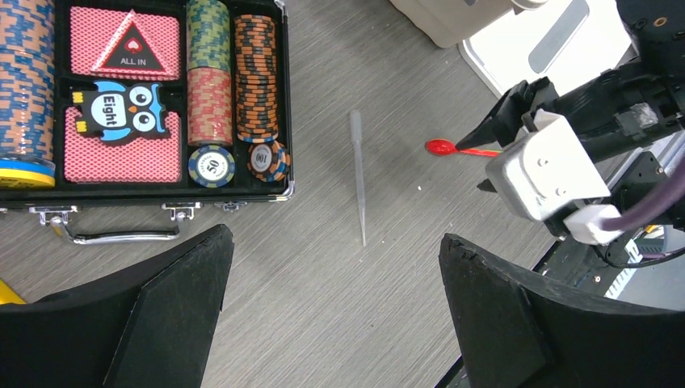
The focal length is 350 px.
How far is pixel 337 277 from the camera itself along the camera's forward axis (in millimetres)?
383

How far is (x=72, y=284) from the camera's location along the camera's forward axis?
30.6 centimetres

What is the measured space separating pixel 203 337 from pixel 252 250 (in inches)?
9.63

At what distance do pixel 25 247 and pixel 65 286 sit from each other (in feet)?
0.151

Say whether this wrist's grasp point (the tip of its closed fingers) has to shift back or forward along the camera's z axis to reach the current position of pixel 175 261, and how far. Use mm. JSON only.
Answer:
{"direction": "back", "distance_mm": 49}

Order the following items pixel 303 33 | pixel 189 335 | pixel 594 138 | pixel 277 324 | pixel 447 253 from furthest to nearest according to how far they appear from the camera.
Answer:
pixel 303 33, pixel 277 324, pixel 594 138, pixel 447 253, pixel 189 335

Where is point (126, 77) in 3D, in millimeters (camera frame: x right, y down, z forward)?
(-200, -109, 321)

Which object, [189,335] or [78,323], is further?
[189,335]

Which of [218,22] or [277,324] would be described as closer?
[218,22]

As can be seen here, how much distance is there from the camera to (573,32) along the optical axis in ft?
1.691

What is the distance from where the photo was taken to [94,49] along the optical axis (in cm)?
31.4

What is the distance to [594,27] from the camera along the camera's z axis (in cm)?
53.1

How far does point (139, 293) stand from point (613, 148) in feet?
0.936

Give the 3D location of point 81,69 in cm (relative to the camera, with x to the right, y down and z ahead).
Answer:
(-23.4, -11.3, 31.1)

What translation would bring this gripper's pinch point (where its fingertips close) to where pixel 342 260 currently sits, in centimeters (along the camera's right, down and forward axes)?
(0.4, 5.4, 23.7)

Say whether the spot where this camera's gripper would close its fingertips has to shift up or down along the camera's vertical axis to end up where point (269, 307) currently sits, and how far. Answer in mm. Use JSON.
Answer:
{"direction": "down", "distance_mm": 97}

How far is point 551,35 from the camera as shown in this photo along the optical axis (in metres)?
0.500

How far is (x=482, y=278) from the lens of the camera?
0.104m

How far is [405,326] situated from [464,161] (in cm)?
21.7

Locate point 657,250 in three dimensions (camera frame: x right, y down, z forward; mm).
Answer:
(499, 87, 547)

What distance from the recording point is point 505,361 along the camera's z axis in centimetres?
9.0

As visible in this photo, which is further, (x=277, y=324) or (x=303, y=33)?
(x=303, y=33)

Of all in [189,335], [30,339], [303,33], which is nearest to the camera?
[30,339]

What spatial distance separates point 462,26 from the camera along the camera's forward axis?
394 millimetres

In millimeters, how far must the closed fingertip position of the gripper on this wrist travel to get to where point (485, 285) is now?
66

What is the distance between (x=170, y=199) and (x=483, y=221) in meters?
0.364

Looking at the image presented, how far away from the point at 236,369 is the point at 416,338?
0.661 ft
